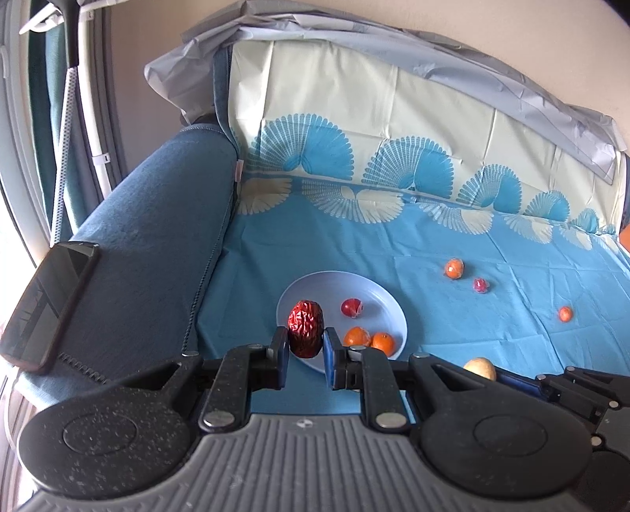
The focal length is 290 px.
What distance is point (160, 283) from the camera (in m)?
0.31

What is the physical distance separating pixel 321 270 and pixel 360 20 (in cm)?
63.8

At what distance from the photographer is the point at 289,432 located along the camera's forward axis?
0.06 metres

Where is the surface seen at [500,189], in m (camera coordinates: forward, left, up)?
(0.744, -0.600, 0.228)

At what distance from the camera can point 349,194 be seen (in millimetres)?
734

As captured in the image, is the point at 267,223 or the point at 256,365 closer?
the point at 256,365

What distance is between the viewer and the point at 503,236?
2.257 ft

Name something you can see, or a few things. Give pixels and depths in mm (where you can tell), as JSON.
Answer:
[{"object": "black phone", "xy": [47, 307]}, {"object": "blue fan-patterned cloth", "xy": [453, 244], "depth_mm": 634}, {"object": "wrinkled dark red date", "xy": [306, 328], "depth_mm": 145}, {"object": "pale blue plate", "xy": [370, 290], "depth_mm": 484}, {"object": "blue sofa armrest", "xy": [158, 236], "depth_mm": 336}]

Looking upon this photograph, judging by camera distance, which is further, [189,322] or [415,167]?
[415,167]

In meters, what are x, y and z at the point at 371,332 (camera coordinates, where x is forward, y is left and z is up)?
(0.430, -0.098, -0.106)

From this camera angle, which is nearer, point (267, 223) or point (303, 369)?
point (303, 369)

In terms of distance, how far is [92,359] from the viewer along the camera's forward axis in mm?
195

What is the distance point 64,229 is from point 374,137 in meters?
0.86

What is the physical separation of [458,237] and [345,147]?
1.178 feet

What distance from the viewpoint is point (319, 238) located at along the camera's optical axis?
604mm

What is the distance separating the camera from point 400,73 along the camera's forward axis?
589 millimetres

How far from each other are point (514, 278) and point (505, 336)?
0.659 feet

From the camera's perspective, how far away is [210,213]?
490mm
